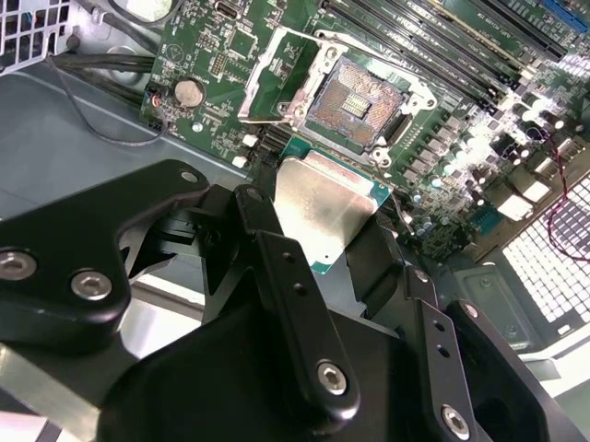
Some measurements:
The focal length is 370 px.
1. Tell me the distance between the camera and the cpu cover at <276, 76>.
a: 0.05 metres
b: 0.12 metres
c: 0.26 metres
d: 0.58 metres
c
2. Estimate the depth separation of the spot at <486, 370> relative to the spot at <310, 330>.
a: 0.03 metres
b: 0.01 metres
a
3. How far back from the lens is the spot at <166, 291>?
a: 0.18 metres
b: 0.09 metres
c: 0.38 metres
d: 0.04 metres
a
4. Please verify whether the lens is less than 0.6 metres from the spot at <117, 95>.
a: No
b: Yes
b
